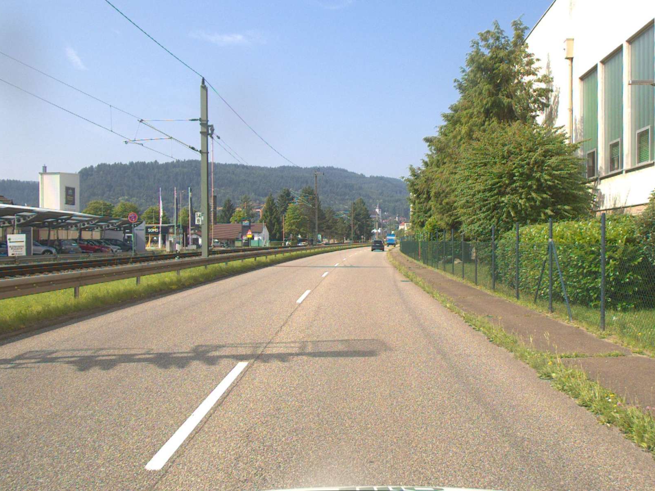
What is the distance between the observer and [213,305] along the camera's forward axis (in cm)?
1546

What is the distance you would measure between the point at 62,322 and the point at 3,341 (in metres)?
1.99

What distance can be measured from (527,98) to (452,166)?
5849 millimetres

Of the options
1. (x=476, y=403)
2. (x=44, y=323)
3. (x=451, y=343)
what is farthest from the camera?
(x=44, y=323)

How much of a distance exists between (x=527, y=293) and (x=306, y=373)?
35.4 feet

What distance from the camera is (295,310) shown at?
14.3 meters

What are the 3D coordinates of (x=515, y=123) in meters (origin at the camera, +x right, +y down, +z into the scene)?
(6.86, -4.24, 23.87)

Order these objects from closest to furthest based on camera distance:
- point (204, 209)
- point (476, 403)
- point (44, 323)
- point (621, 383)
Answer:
point (476, 403) < point (621, 383) < point (44, 323) < point (204, 209)

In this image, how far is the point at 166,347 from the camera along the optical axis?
9.46 m

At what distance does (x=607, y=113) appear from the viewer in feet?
75.4

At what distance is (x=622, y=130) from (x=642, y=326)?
44.0 ft

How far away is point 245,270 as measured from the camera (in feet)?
99.7

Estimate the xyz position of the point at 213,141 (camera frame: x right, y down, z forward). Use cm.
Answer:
(-636, -553, 3717)

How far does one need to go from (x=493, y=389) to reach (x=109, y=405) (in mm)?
3814

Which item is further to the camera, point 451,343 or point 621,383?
point 451,343

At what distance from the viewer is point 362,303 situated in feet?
53.0

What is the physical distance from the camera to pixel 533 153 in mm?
19483

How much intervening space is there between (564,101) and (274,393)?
2433 centimetres

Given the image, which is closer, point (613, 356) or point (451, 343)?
point (613, 356)

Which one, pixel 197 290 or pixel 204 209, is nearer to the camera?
pixel 197 290

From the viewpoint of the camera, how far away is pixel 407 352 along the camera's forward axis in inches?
363

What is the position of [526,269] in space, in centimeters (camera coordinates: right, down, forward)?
(498, 56, 1640)

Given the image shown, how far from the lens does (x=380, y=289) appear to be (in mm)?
20866
